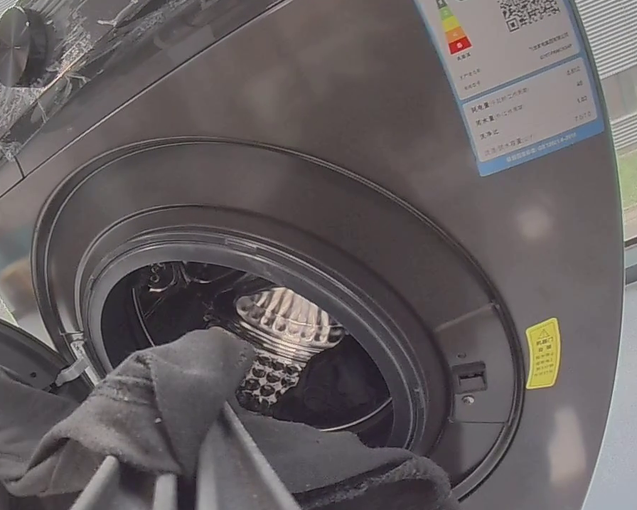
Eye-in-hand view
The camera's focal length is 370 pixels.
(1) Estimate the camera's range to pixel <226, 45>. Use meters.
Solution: Its depth is about 0.16 m.
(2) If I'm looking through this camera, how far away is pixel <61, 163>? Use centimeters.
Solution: Estimated at 22 cm.
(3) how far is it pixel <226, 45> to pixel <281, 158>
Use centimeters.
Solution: Somewhere around 7 cm.
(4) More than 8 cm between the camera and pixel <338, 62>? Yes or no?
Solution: Yes
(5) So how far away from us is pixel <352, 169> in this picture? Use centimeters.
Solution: Looks like 19 cm.
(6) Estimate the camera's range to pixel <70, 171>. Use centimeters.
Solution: The depth is 22 cm.
